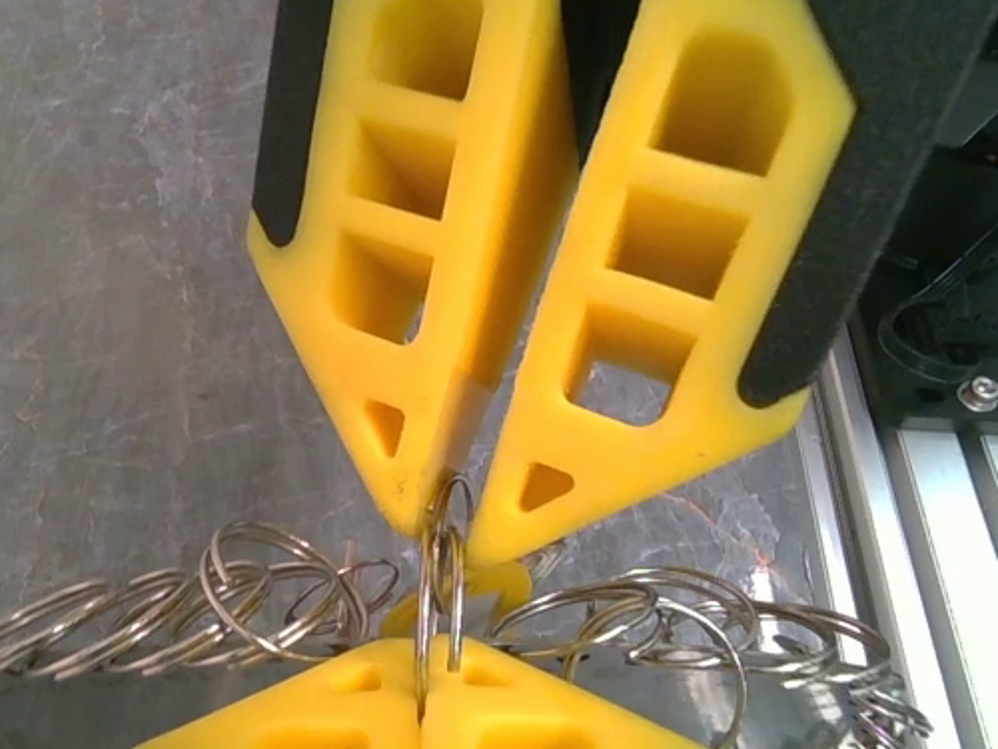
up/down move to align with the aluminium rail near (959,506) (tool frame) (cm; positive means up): -8.9
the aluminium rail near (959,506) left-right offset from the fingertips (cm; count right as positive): 19.4
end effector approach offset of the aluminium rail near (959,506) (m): 0.168
